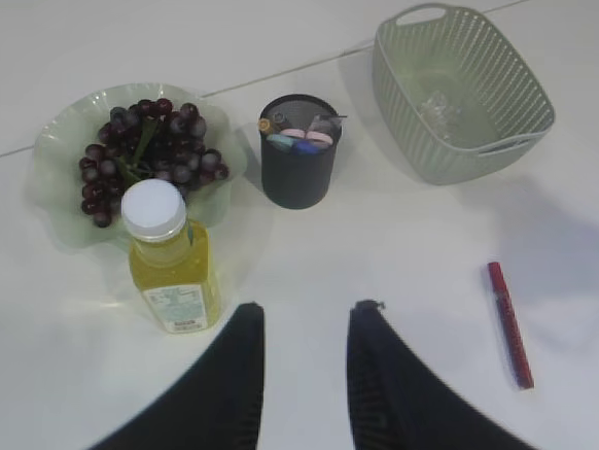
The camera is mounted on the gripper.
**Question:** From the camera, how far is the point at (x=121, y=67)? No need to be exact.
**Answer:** The point at (x=121, y=67) sits 65 centimeters from the camera.

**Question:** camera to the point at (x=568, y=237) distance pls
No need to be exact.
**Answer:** The range from the camera to the point at (x=568, y=237) is 58 centimeters.

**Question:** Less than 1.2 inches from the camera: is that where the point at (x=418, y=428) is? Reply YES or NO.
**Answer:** NO

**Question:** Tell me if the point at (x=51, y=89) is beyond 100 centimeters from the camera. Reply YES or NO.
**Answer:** NO

